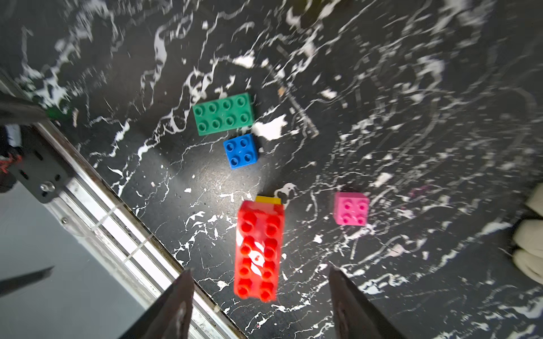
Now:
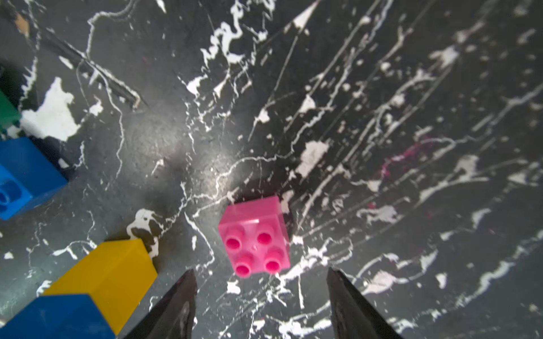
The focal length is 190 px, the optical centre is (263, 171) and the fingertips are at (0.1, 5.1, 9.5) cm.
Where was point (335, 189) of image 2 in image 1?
[389, 196]
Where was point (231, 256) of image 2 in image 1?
[342, 212]
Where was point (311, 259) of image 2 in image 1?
[366, 230]
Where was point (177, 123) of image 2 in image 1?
[329, 148]
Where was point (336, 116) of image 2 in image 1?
[397, 165]
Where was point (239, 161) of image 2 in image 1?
[350, 172]
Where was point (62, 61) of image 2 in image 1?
[290, 110]
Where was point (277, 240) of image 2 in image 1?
[365, 209]
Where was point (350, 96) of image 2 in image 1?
[405, 159]
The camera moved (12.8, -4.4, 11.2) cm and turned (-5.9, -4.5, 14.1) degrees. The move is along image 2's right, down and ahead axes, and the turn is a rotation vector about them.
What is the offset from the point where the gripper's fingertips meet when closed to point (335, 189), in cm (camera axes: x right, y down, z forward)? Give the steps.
Same point in image 1: (389, 196)
Lens distortion: small
Corrected for the turn = (389, 196) rotated by (5.9, 4.5, -14.1) degrees = (412, 142)
Parallax in x = 412 − 335 = 77 px
Pixels from centre = 412 − 263 = 149 px
Depth = (focal length × move right − pixels from centre × move ahead) / parallax = (190 × 12.8 − 149 × 11.2) / 77 = (2432 − 1668.8) / 77 = 763.2 / 77 = 9.9 cm
Right of the camera = (x − centre x) × depth / focal length = (335 − 263) × 9.9 / 190 = 3.8 cm
Down from the camera = (y − centre y) × depth / focal length = (189 − 171) × 9.9 / 190 = 0.9 cm
Offset = (right, down, depth) − fingertips = (3.8, 0.9, 9.9) − (0.1, 5.1, 9.5) = (3.7, -4.2, 0.4) cm
Between the fingers? no
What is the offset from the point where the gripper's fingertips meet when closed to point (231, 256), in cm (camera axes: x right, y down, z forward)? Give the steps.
Same point in image 1: (342, 212)
Lens distortion: small
Corrected for the turn = (342, 212) rotated by (5.9, 4.5, -14.1) degrees = (364, 171)
Parallax in x = 364 − 231 = 133 px
Pixels from centre = 364 − 263 = 101 px
Depth = (focal length × move right − pixels from centre × move ahead) / parallax = (190 × 12.8 − 101 × 11.2) / 133 = (2432 − 1131.2) / 133 = 1300.8 / 133 = 9.8 cm
Right of the camera ≈ -1.7 cm
Down from the camera ≈ 4.1 cm
Offset = (right, down, depth) − fingertips = (-1.7, 4.1, 9.8) − (0.1, 5.1, 9.5) = (-1.8, -1.0, 0.3) cm
Between the fingers? maybe
